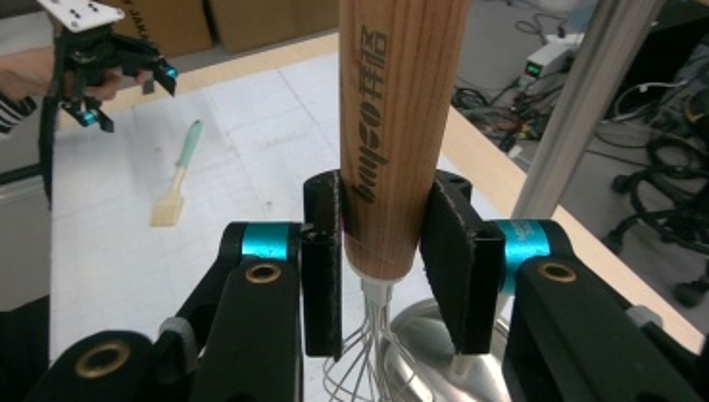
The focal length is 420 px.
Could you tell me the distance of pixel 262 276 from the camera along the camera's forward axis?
6.8 cm

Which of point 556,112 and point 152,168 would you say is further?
point 152,168

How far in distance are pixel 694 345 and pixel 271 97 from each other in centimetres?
62.2

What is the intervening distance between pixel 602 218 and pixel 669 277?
238mm

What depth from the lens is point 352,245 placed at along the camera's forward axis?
11.3cm

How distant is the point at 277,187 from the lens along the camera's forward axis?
54.8 cm

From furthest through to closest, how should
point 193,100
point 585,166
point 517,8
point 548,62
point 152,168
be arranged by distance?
point 517,8 → point 548,62 → point 585,166 → point 193,100 → point 152,168

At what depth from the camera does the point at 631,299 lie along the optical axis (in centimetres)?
46.0

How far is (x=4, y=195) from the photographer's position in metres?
1.383

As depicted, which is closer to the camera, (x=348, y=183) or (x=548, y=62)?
(x=348, y=183)

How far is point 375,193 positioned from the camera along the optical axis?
93 mm

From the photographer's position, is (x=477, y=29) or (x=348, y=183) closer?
(x=348, y=183)

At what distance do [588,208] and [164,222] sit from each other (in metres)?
1.295

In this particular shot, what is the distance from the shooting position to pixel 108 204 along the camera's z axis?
0.532m

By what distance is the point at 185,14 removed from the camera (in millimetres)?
1880

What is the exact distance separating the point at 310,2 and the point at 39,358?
6.298ft

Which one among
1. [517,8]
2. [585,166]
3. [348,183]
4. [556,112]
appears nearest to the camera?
[348,183]

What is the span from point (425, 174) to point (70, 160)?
2.158 ft

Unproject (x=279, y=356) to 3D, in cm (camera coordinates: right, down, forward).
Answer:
(-0.9, 1.9, 5.1)

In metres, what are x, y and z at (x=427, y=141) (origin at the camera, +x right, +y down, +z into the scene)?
(0.015, -0.012, 0.085)

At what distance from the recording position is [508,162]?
0.582 m

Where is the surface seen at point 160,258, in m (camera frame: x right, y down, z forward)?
(-0.225, 0.067, 0.476)

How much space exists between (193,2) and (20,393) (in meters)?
1.811
